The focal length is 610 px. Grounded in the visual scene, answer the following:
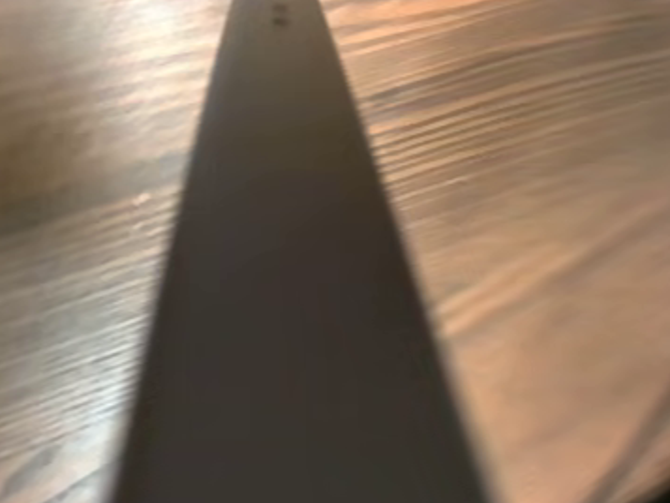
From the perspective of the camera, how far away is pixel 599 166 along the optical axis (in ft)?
0.957

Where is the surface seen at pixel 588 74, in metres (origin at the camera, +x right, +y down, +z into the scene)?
(0.108, -0.076, 0.272)

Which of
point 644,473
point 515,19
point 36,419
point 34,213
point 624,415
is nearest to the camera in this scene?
point 34,213

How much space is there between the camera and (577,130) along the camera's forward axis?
27.9 centimetres

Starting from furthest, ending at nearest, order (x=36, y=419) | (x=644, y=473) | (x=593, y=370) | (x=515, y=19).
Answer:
(x=644, y=473), (x=593, y=370), (x=515, y=19), (x=36, y=419)

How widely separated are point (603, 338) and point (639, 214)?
0.220 feet

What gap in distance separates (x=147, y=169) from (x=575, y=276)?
21.3 centimetres

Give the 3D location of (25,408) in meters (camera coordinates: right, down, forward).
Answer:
(-0.111, 0.056, 0.208)

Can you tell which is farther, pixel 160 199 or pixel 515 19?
pixel 515 19

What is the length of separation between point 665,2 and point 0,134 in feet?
0.898

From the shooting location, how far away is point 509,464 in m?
0.332

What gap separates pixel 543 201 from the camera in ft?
0.929

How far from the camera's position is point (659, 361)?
360mm

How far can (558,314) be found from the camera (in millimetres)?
311

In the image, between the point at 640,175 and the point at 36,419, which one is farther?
the point at 640,175

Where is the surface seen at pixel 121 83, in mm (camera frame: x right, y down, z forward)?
(-68, -53, 190)

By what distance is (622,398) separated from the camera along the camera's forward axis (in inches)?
13.99

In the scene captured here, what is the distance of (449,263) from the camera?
27.1 centimetres

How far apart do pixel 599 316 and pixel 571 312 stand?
0.021 meters

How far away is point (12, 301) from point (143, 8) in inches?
4.12

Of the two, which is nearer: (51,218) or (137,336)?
(51,218)

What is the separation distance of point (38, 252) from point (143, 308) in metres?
0.042

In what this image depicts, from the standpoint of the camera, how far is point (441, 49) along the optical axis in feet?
0.777
